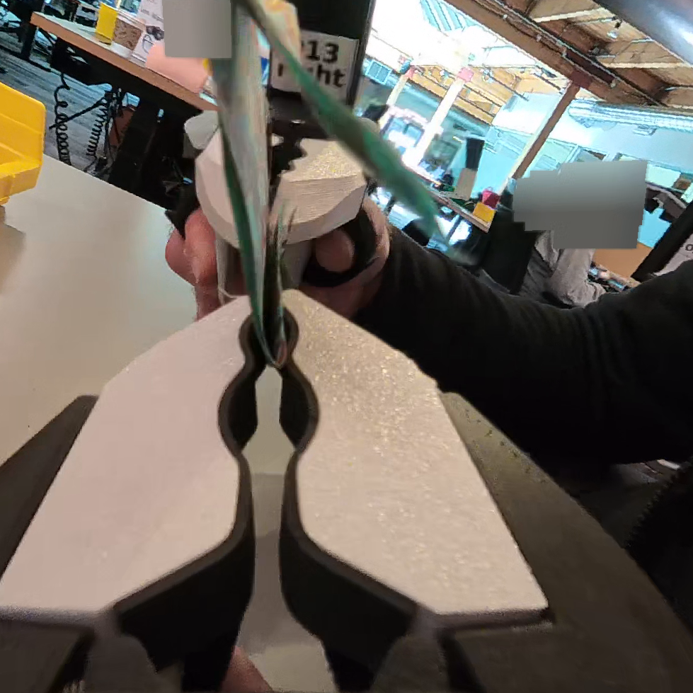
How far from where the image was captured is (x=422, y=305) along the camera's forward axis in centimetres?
38.6

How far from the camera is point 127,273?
20.80 inches

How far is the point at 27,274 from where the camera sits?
1.413 ft

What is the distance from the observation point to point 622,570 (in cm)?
7.2

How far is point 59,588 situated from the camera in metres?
0.061

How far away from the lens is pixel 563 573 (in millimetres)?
71

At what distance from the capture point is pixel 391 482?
80mm

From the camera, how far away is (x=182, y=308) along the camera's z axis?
0.528m

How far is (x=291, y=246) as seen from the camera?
20.4cm
